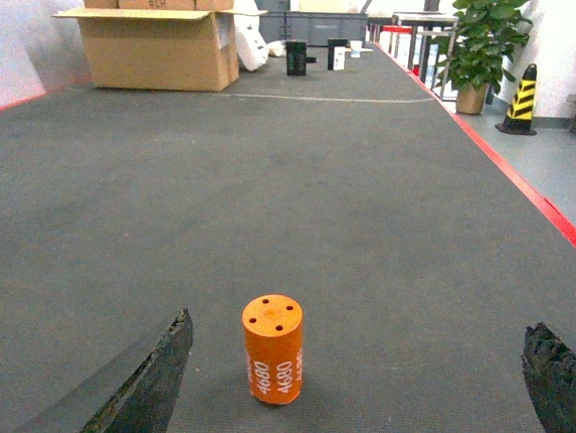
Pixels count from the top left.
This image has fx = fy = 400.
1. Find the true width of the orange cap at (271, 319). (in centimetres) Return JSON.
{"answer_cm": 4.2}
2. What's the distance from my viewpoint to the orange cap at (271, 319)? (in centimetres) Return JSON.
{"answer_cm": 29.8}
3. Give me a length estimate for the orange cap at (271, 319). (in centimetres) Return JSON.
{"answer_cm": 8.7}
